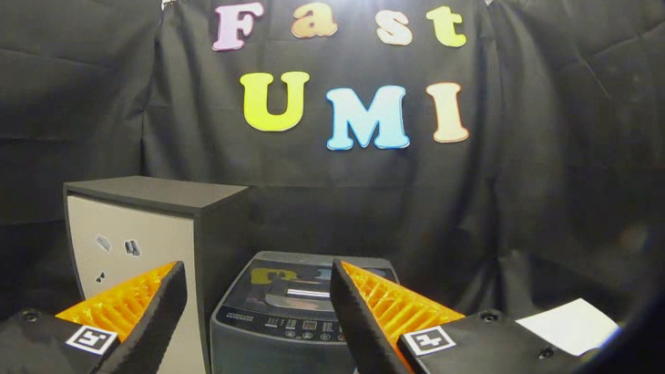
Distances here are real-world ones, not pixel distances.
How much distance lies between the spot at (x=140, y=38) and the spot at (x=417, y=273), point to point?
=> About 1.85 meters.
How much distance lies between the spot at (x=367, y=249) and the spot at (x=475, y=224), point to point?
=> About 0.50 meters.
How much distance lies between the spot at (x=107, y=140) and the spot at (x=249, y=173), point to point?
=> About 0.66 meters.
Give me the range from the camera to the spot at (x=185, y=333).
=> About 0.52 meters.
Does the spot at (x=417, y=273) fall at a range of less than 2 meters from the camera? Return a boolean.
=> True
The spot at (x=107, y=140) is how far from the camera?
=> About 0.99 meters.
